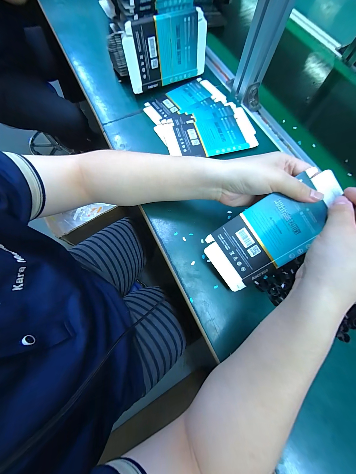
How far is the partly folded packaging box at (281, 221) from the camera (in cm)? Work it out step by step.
Edge pixels: (216, 269), (341, 188)
Physical size ≈ 19.4 cm
Apparent size = √((341 - 216)² + (269 - 188)²) = 149 px
Focal length ≈ 170 px
Distance = focal length · physical size / apparent size = 170 · 19.4 / 149 = 22.1 cm
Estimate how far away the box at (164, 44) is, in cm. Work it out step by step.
Edge pixels: (124, 59), (206, 37)
Physical size ≈ 16.6 cm
Apparent size = √((206 - 124)² + (59 - 37)²) = 85 px
Distance = focal length · physical size / apparent size = 170 · 16.6 / 85 = 33.2 cm
